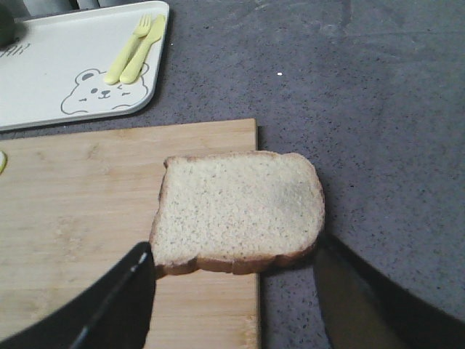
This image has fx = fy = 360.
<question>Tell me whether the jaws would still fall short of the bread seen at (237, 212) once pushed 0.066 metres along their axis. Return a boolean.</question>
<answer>true</answer>
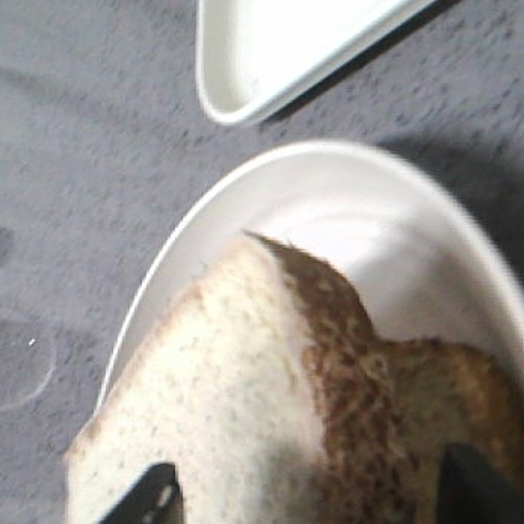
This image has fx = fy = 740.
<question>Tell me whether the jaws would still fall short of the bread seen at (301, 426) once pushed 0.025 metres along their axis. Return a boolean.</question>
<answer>false</answer>
